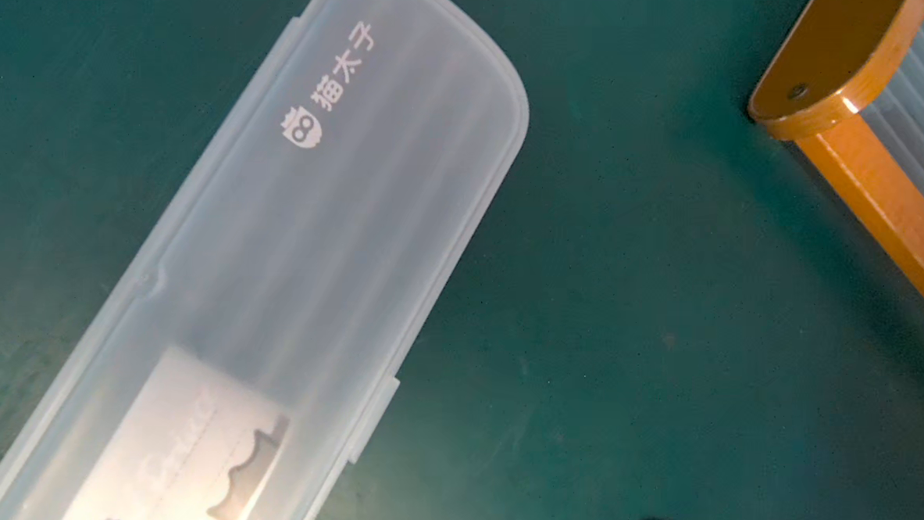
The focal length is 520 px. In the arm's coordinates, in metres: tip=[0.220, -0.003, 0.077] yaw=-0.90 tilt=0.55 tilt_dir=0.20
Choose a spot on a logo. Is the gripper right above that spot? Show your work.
Logo: at (301, 124)
Where the gripper would land: (333, 417)
Offset right in the picture ~ -0.009 m
Offset up in the picture ~ 0.075 m
Picture right, in the arm's axes = (cos(yaw), sin(yaw)) = (cos(-0.90), sin(-0.90)) = (0.622, -0.783)
Picture up, in the arm's axes = (-sin(yaw), cos(yaw)) = (0.783, 0.622)
Move = offset right * picture right + offset up * picture up = -0.009 * (0.622, -0.783) + 0.075 * (0.783, 0.622) = (0.053, 0.054) m
Goal = tip + move = (0.220, -0.003) + (0.053, 0.054) = (0.273, 0.051) m
Length of the move = sqrt(0.053**2 + 0.054**2) = 0.076 m
Lined up (within 0.02 m)? 0.076 >= 0.02, so no
